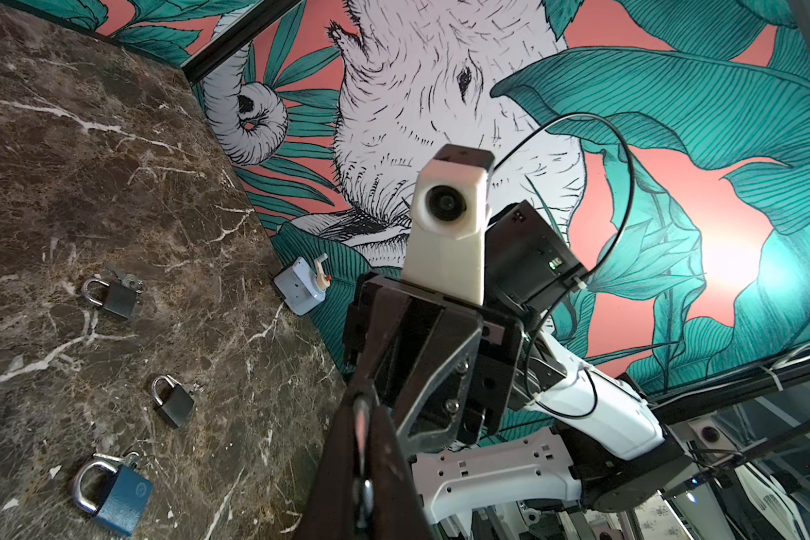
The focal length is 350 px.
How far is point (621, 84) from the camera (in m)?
0.603
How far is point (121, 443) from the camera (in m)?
0.316
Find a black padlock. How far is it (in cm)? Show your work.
Position in the image: (174, 408)
Endpoints: (153, 379), (187, 419)
Span in pixels = √((187 - 153)² + (419 - 379)²) = 52 px
True span ≈ 5.3 cm
Depth = focal length × true span / span in pixels = 350 × 5.3 / 52 = 35.7 cm
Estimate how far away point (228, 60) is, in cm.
75.3
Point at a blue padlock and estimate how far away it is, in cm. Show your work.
Position in the image: (126, 491)
Endpoints: (80, 469), (147, 503)
Span in pixels = √((147 - 80)² + (503 - 469)²) = 75 px
True span ≈ 6.1 cm
Depth = focal length × true span / span in pixels = 350 × 6.1 / 75 = 28.5 cm
